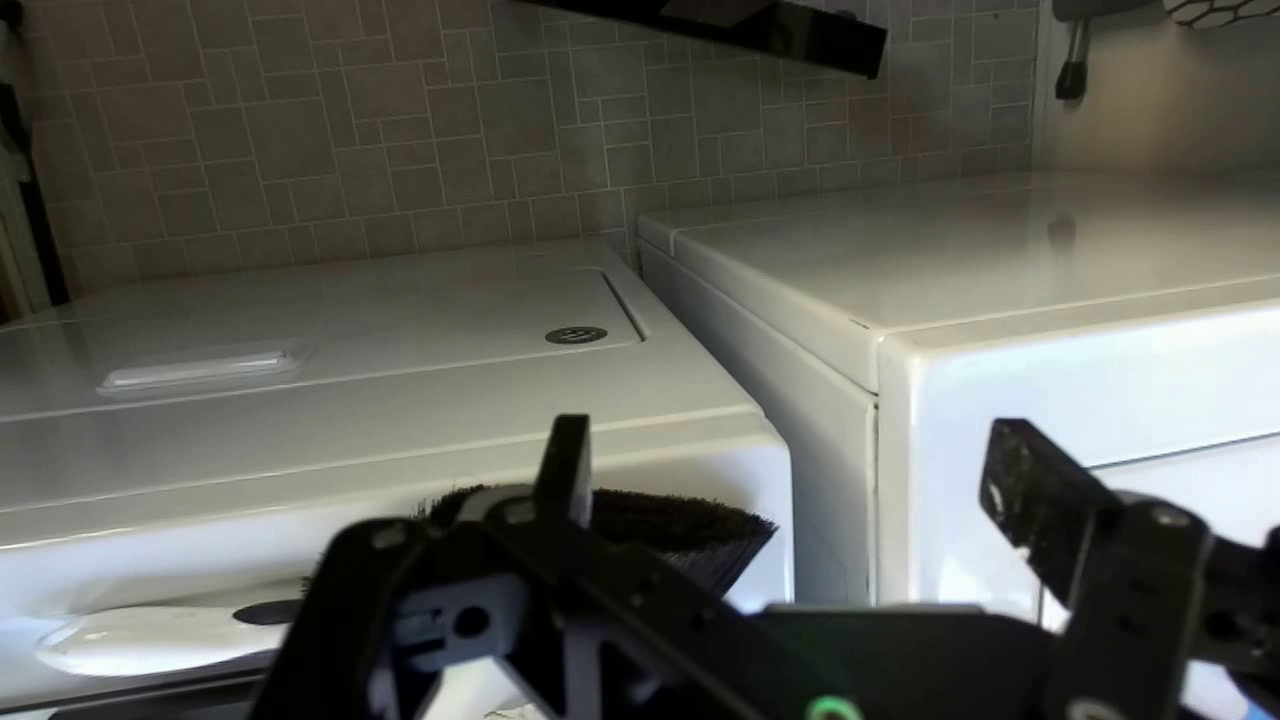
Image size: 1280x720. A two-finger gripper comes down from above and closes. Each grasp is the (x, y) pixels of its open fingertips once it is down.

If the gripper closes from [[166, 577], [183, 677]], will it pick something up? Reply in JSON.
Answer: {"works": true}

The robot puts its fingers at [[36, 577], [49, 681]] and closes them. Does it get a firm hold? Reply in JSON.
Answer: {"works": false, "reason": "slips"}

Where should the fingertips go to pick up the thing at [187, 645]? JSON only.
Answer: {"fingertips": [[166, 582], [183, 672]]}

